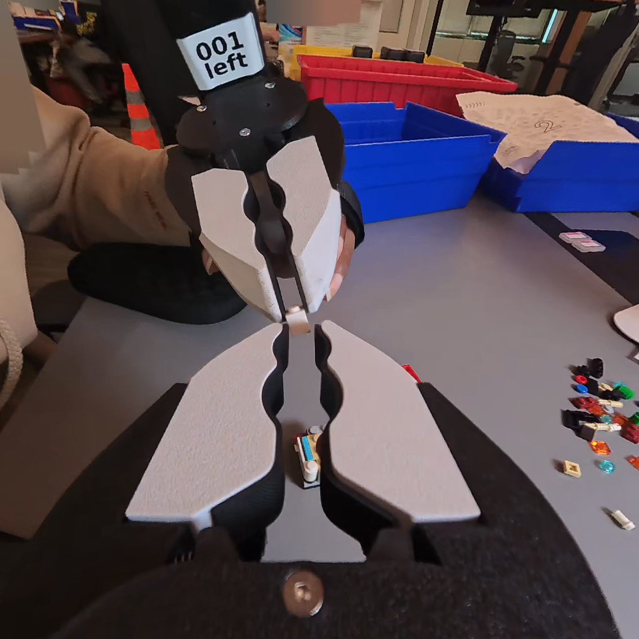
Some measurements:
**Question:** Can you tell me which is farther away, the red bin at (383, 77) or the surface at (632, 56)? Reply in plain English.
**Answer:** In terms of distance to the camera, between the red bin at (383, 77) and the surface at (632, 56) the larger belongs to the surface at (632, 56).

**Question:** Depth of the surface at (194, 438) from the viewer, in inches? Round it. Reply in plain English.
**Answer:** The distance from the camera to the surface at (194, 438) comes out to 3 inches.

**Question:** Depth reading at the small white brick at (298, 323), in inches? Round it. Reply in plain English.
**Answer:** From where the picture was taken, the small white brick at (298, 323) is about 6 inches away.

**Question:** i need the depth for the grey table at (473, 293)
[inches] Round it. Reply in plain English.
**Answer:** Looking through the camera, the grey table at (473, 293) is about 15 inches away.

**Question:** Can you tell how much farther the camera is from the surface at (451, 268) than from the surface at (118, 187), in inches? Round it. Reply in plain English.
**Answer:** Along the viewing axis, the surface at (451, 268) lies beyond the surface at (118, 187) by 3 inches.

